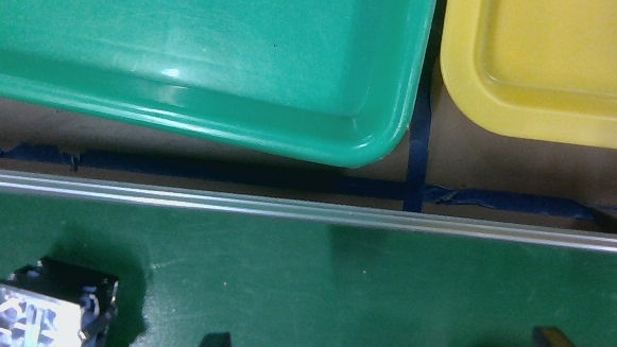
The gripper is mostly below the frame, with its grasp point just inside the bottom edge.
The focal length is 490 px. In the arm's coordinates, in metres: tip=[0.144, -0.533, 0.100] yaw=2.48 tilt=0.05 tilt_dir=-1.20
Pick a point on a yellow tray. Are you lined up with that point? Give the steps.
Yellow tray: pixel (560, 46)
Spot straight below the gripper: (375, 300)
Offset right in the picture ~ 0.093 m
Offset up in the picture ~ 0.105 m
Picture right, in the arm's axes = (cos(yaw), sin(yaw)) = (cos(2.48), sin(2.48)) = (-0.789, 0.614)
Picture up, in the arm's axes = (-sin(yaw), cos(yaw)) = (-0.614, -0.789)
Move = offset right * picture right + offset up * picture up = 0.093 * (-0.789, 0.614) + 0.105 * (-0.614, -0.789) = (-0.138, -0.026) m
New position = tip + move = (0.144, -0.533) + (-0.138, -0.026) = (0.006, -0.559) m
Distance to move = sqrt((-0.138)**2 + (-0.026)**2) = 0.140 m
Lined up (within 0.02 m)? 0.140 >= 0.02, so no
